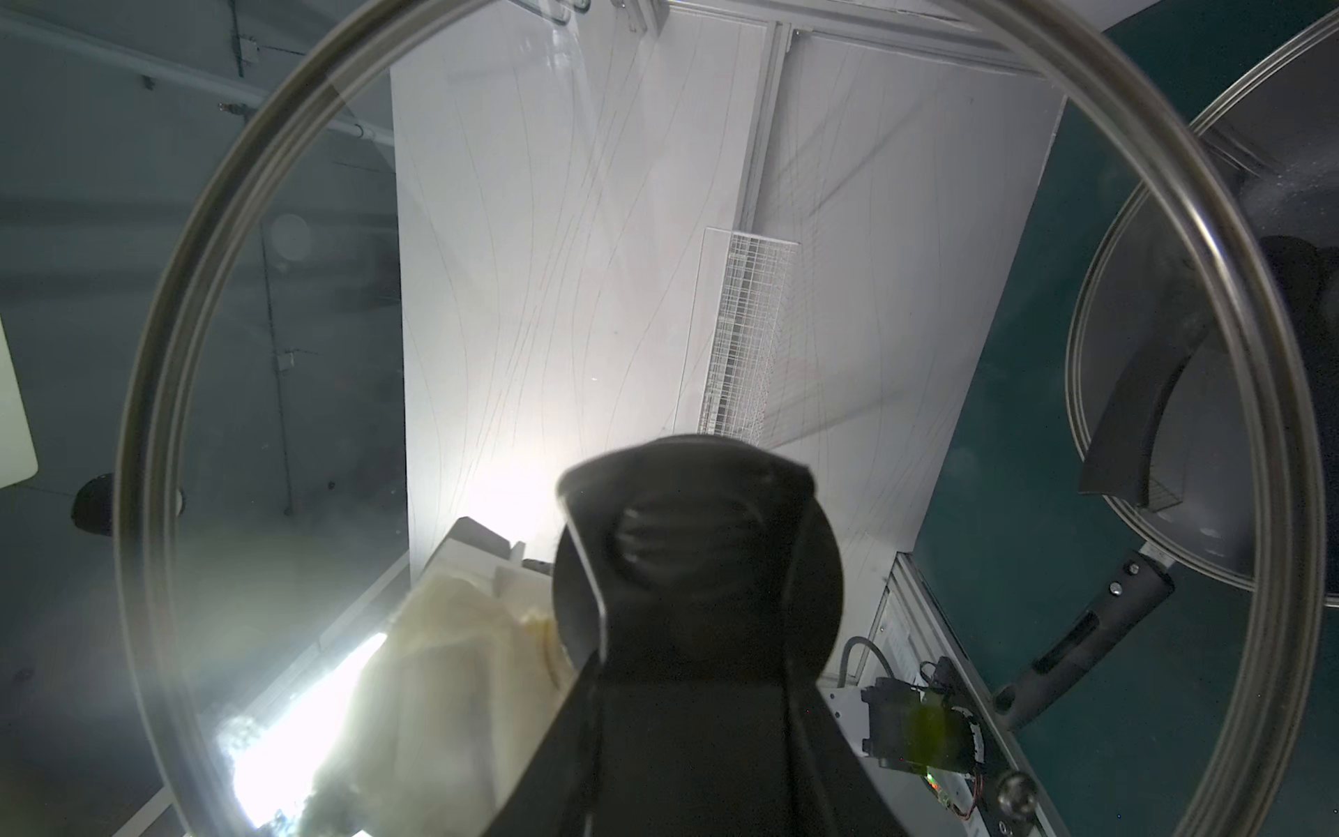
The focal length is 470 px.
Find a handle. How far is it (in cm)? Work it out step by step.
Pixel: (1141, 585)
Opposite edges: (1003, 722), (1160, 565)
Size in the image = sqrt((1160 - 1003)^2 + (722 - 565)^2) = 222 px
Physical size ≈ 16.3 cm
Depth = focal length * physical size / size in the image = 470 * 16.3 / 222 = 34.5 cm
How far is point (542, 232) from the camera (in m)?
0.77
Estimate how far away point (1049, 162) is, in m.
0.64
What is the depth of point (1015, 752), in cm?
51.1
